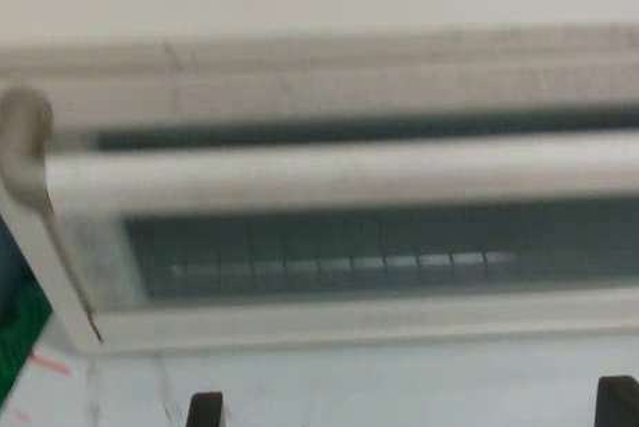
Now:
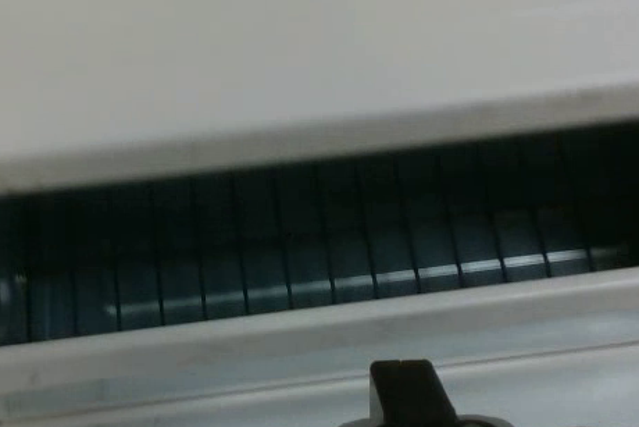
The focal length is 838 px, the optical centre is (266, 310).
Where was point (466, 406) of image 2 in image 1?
[455, 360]
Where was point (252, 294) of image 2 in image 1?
[289, 260]
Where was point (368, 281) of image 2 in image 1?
[382, 258]
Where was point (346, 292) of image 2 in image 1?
[364, 265]
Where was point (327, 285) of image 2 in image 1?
[349, 258]
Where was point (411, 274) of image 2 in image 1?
[417, 255]
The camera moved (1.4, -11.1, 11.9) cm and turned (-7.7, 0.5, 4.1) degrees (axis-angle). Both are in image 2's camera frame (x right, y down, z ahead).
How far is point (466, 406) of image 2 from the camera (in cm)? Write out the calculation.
Match in image 1: (455, 360)
Lens distortion: small
Without the rotation = (455, 360) rotated by (7.7, -0.5, -4.1) degrees = (447, 234)
Parallax in y = 234 - 406 = -172 px
Pixels from centre = 234 - 310 = -76 px
Depth = (focal length × move down - pixels from centre × move ahead) / parallax = (838 × (-11.1) - (-76) × 11.9) / (-172) = (-9301.8 - (-904.4)) / (-172) = -8397.4 / (-172) = 48.8 cm
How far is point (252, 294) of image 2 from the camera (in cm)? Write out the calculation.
Match in image 1: (289, 260)
Lens distortion: small
Without the rotation = (289, 260) rotated by (7.7, -0.5, -4.1) degrees = (274, 144)
Parallax in y = 144 - 294 = -150 px
Pixels from centre = 144 - 310 = -166 px
Depth = (focal length × move down - pixels from centre × move ahead) / parallax = (838 × (-11.1) - (-166) × 11.9) / (-150) = (-9301.8 - (-1975.4)) / (-150) = -7326.4 / (-150) = 48.8 cm
